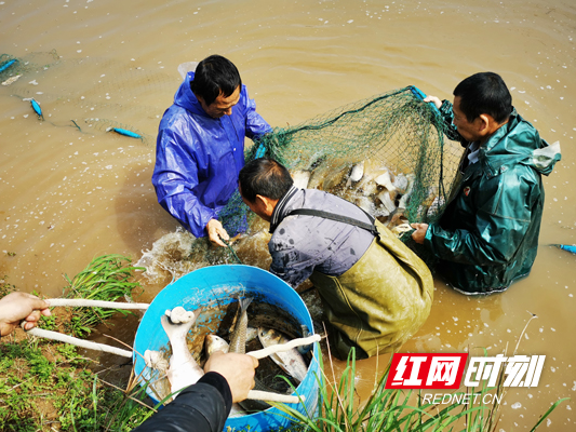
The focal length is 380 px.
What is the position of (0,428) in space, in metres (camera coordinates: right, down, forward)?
(-1.84, 1.36, 2.42)

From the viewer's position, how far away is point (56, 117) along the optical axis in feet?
17.8

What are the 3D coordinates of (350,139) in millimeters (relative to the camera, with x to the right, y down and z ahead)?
(644, -782, 3859)

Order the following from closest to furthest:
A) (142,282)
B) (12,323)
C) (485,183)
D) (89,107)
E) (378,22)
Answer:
(12,323), (485,183), (142,282), (89,107), (378,22)

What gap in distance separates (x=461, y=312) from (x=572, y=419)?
106cm

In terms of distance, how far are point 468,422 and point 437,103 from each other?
2.44 metres

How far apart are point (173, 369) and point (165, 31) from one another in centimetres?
622

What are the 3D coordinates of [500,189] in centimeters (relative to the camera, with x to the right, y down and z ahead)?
(143, -18, 251)

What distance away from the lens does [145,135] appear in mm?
5241

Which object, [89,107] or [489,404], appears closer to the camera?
[489,404]

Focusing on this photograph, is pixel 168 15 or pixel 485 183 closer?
pixel 485 183

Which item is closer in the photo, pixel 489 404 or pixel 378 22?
pixel 489 404

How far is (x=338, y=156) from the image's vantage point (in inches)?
159

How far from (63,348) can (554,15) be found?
847cm

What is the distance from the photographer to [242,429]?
201cm

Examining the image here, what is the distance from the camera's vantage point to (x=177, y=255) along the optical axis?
4024mm

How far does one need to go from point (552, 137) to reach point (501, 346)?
10.1 feet

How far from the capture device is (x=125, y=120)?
5431mm

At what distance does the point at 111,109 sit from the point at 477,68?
5.54 m

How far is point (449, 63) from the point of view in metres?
5.88

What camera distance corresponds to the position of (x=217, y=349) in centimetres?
279

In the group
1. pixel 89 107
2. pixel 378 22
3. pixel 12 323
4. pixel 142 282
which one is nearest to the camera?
pixel 12 323

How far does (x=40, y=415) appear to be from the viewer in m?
2.52
